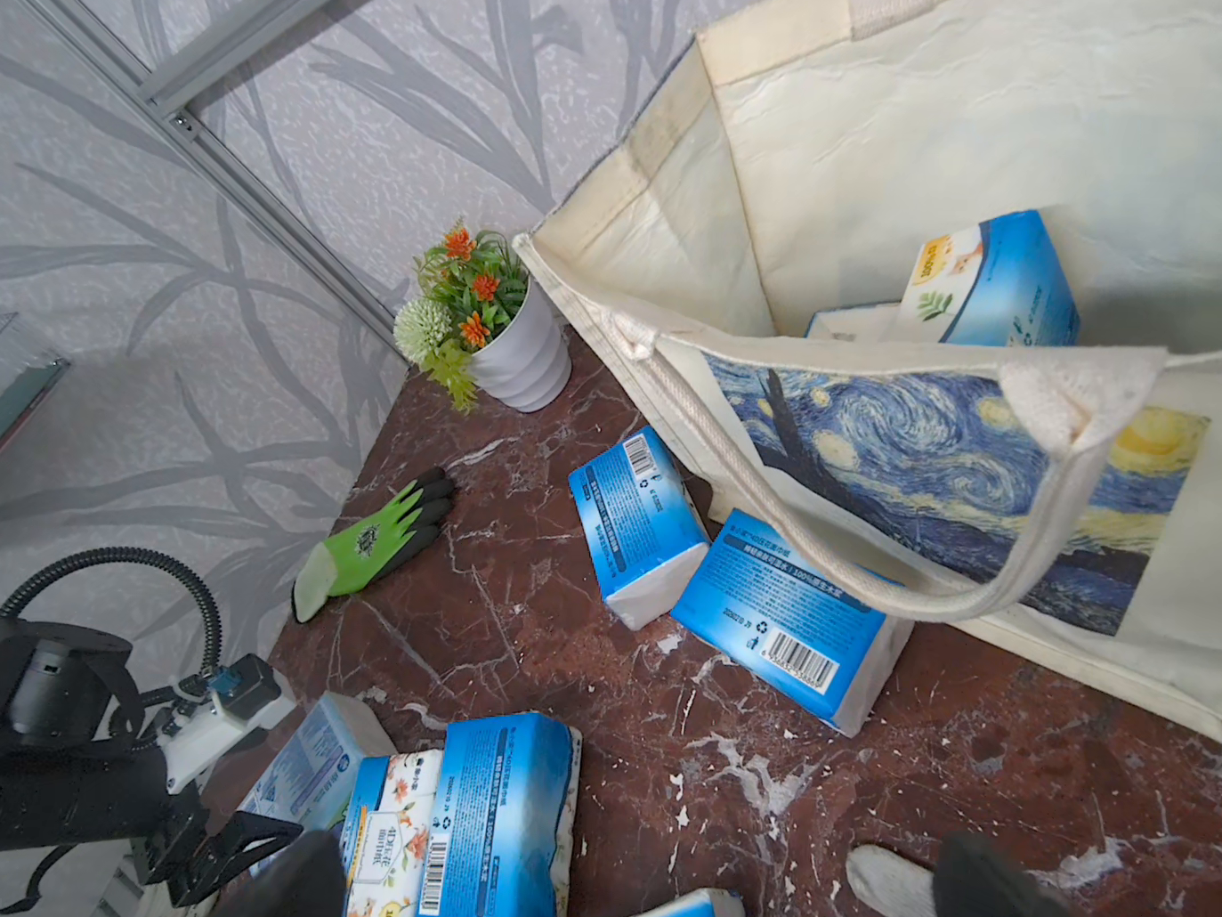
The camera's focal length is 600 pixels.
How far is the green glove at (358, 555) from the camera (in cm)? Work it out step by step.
True size ≈ 24.2 cm
Edges: (292, 600), (451, 493)
Apparent size = √((451 − 292)² + (600 − 493)²) = 192 px
Depth = focal length × true size ÷ apparent size = 600 × 24.2 ÷ 192 = 75.6 cm
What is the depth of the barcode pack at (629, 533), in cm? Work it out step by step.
True size ≈ 9.0 cm
Edges: (590, 551), (693, 505)
Apparent size = √((693 − 590)² + (551 − 505)²) = 113 px
Depth = focal length × true size ÷ apparent size = 600 × 9.0 ÷ 113 = 47.8 cm
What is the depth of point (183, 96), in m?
0.651
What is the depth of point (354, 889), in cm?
44.6
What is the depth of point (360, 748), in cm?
53.9
